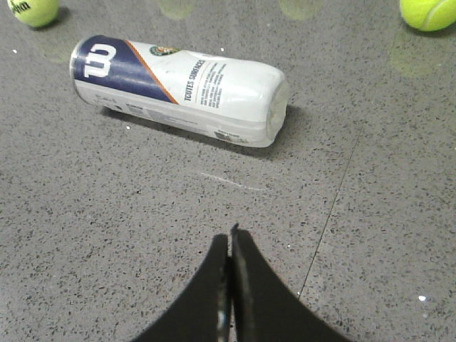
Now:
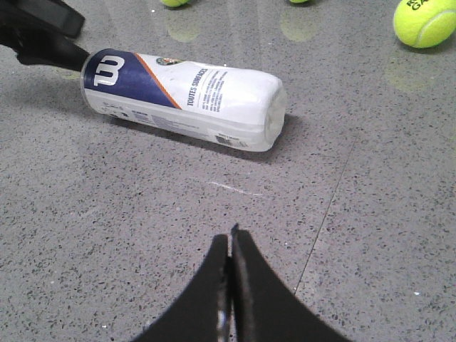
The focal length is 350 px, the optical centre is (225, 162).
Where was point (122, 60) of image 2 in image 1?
[114, 49]
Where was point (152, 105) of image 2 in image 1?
[147, 99]
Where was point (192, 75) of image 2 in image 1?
[189, 68]
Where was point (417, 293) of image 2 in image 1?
[422, 298]
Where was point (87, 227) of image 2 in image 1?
[84, 228]
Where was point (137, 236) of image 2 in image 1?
[137, 238]
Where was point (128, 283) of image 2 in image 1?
[129, 288]
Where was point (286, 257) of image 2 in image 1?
[290, 260]
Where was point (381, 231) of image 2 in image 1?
[386, 232]
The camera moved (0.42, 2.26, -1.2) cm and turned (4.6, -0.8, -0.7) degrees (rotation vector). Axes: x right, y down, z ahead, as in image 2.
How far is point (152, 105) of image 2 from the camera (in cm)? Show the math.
Same point in image 1: (147, 99)
Lens distortion: small
Corrected for the turn = (147, 99) rotated by (-4.6, 0.8, 0.7) degrees = (154, 127)
Parallax in y = 127 - 105 = 22 px
Pixels from centre = 127 - 162 = -35 px
Depth = (focal length · move down - pixels from centre · move ahead) / parallax = (350 · 2.26 - (-35) · (-1.2)) / 22 = (791 - 42) / 22 = 749 / 22 = 34.0 cm
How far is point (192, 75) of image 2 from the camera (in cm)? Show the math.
Same point in image 1: (189, 68)
Lens distortion: small
Corrected for the turn = (189, 68) rotated by (-4.6, 0.8, 0.7) degrees = (195, 97)
Parallax in y = 97 - 75 = 22 px
Pixels from centre = 97 - 162 = -65 px
Depth = (focal length · move down - pixels from centre · move ahead) / parallax = (350 · 2.26 - (-65) · (-1.2)) / 22 = (791 - 78) / 22 = 713 / 22 = 32.4 cm
